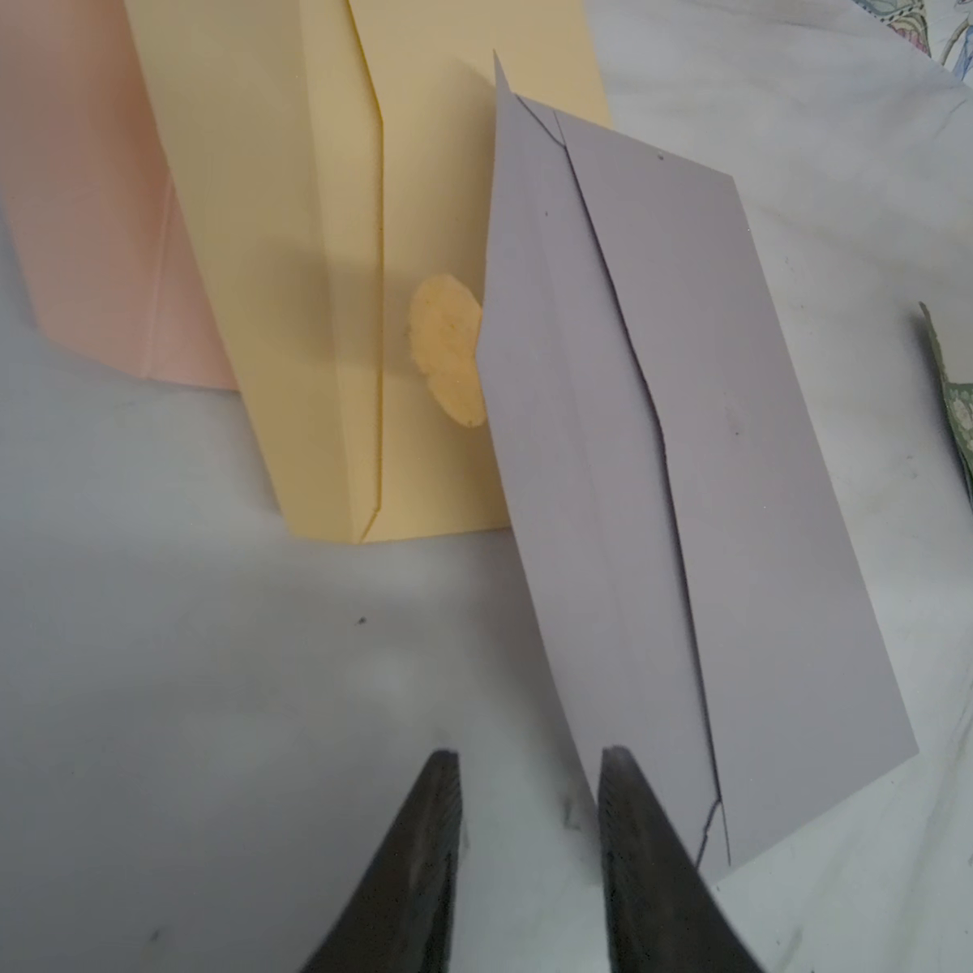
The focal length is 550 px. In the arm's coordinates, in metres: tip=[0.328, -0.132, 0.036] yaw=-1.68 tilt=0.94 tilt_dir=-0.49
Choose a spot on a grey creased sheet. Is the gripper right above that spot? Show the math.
Grey creased sheet: pixel (717, 657)
Where the gripper would land: (478, 768)
Error right in the picture: about 0.067 m
Error up in the picture: about 0.023 m
Picture right, in the arm's axes = (cos(yaw), sin(yaw)) = (cos(-1.68), sin(-1.68)) = (-0.109, -0.994)
Picture up, in the arm's axes = (-sin(yaw), cos(yaw)) = (0.994, -0.109)
Move = error right * picture right + error up * picture up = 0.067 * (-0.109, -0.994) + 0.023 * (0.994, -0.109) = (0.016, -0.069) m
Target = tip + move = (0.328, -0.132) + (0.016, -0.069) = (0.344, -0.201) m
Length of the move = sqrt(0.016^2 + (-0.069)^2) = 0.071 m
Lined up (within 0.02 m)? 0.071 >= 0.02, so no
